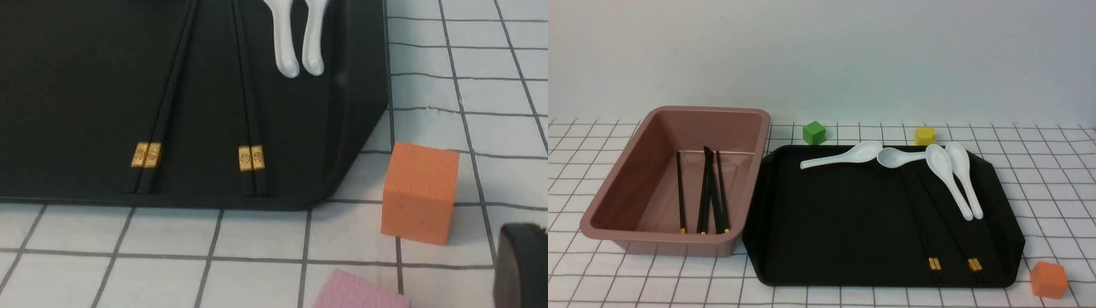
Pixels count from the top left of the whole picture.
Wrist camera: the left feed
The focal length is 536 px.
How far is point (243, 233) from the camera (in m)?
0.273
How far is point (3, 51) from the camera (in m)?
0.382
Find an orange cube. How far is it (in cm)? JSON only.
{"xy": [420, 192], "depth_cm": 24.6}
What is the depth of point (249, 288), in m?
0.250
